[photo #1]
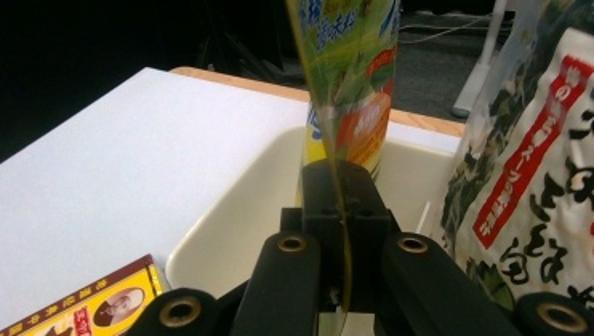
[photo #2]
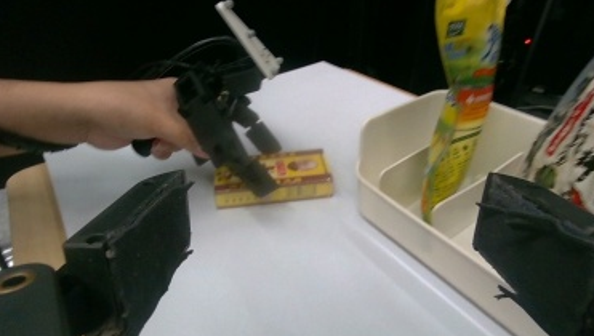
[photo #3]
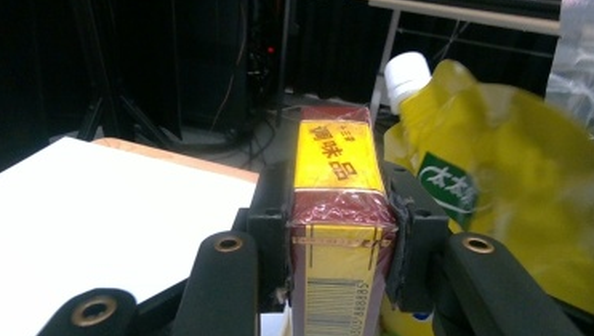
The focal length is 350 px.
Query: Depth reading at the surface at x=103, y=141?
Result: 46.4cm
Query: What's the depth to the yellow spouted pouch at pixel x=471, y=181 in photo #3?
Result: 12.3cm
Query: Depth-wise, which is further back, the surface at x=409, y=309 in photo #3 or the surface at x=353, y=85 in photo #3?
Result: The surface at x=353, y=85 in photo #3
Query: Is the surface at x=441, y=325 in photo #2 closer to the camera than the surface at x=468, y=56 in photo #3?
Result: Yes
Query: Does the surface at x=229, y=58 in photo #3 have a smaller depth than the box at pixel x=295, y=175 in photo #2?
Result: No
